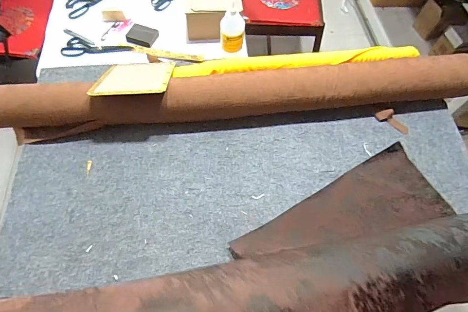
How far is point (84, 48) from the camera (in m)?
1.11
